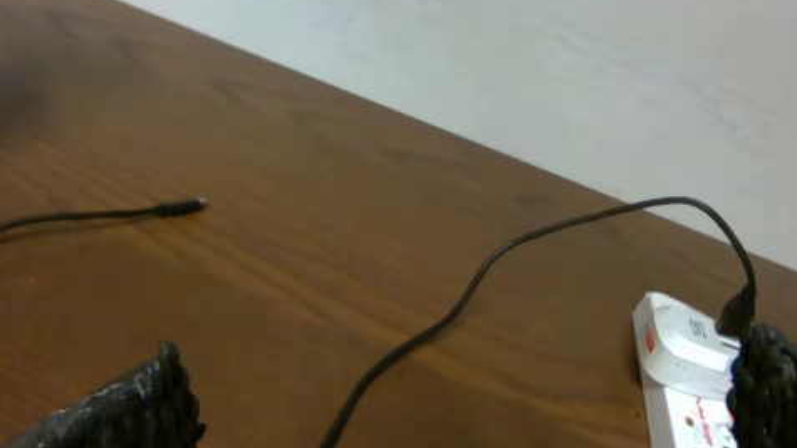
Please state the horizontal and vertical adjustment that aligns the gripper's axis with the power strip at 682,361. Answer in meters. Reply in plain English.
To center the power strip at 682,361 on the tool axis, the gripper moves 0.137 meters right and 0.152 meters down.
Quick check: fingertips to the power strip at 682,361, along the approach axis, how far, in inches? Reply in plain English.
Measured along the approach axis, the fingertips are short of the power strip at 682,361 by 7.2 inches.
